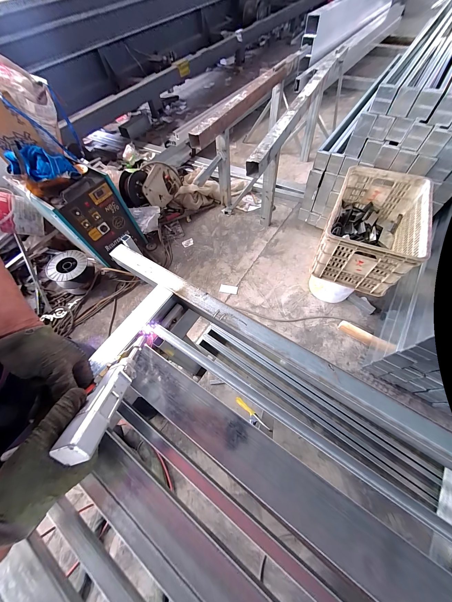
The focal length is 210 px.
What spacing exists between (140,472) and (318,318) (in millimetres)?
1230

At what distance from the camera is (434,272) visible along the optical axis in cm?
128.0

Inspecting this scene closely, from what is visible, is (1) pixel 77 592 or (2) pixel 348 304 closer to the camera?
(1) pixel 77 592

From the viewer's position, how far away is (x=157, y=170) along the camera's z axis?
5.547 ft

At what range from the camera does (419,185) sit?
94.6 centimetres

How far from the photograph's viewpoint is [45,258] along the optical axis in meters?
1.71

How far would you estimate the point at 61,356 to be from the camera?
1.037 feet

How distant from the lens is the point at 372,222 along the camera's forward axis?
3.559 feet

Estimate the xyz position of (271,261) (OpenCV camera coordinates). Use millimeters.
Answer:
(347, -305, 1579)

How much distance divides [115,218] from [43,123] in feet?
1.65

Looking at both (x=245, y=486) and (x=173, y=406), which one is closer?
(x=245, y=486)

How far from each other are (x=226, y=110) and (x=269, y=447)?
5.929 feet

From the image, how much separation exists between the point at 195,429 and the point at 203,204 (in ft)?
6.23

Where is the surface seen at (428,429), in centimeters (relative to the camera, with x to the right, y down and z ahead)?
(32.4, 20.6, 33.1)

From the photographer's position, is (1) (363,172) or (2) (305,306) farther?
(2) (305,306)

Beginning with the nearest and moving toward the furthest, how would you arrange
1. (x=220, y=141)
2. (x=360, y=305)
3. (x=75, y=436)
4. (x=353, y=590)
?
(x=75, y=436), (x=353, y=590), (x=360, y=305), (x=220, y=141)

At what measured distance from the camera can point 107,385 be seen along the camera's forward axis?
30.5cm

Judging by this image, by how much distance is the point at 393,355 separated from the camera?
0.89 m

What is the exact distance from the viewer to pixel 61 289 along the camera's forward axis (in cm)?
155.7

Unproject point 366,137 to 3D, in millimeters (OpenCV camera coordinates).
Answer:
(742, -868, 1090)

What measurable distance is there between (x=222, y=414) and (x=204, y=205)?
6.249 ft

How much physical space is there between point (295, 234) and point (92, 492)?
1771mm

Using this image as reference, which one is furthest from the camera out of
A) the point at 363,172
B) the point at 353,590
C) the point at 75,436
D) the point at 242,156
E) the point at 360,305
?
the point at 242,156
